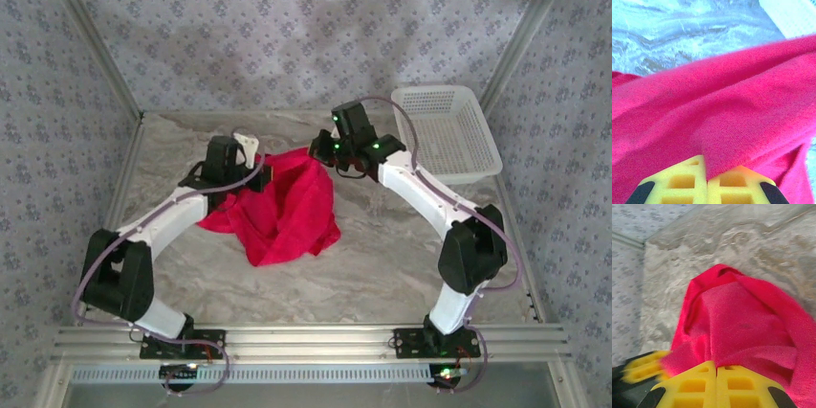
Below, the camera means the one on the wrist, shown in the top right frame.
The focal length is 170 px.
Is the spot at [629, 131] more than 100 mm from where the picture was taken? yes
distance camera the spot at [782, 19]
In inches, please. 17.4 in
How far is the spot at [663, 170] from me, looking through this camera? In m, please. 0.070 m
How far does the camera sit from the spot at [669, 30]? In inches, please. 12.8 in
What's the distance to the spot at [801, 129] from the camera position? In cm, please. 8.6 cm
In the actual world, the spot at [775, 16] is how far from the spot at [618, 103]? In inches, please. 17.9 in
